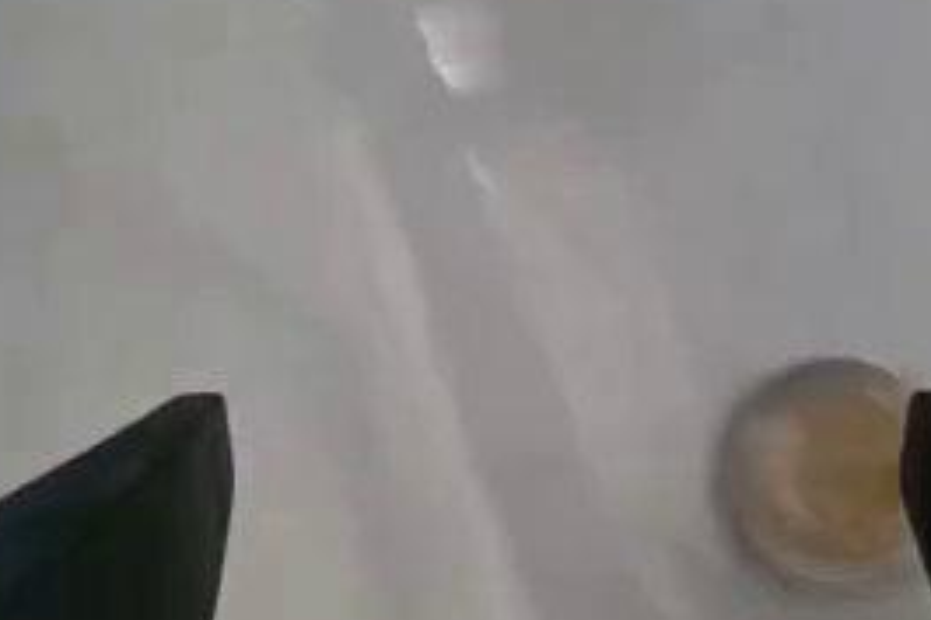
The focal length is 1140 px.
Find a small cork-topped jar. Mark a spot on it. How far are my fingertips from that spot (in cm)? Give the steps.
Where the fingertips would meet: at (574, 439), depth ≈ 10.9 cm
Small cork-topped jar: at (813, 432), depth ≈ 24.1 cm
Forward = object depth - fingertip depth = 24.1 - 10.9 = 13.2 cm
Right of the fingertips ≈ 6.4 cm
Down from the fingertips ≈ 2.1 cm
Distance = √(forward² + right² + down²) = √(13.2² + 6.4² + 2.1²) = 14.8 cm
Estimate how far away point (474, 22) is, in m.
0.291
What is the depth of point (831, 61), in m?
0.265
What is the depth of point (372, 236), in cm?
28.1
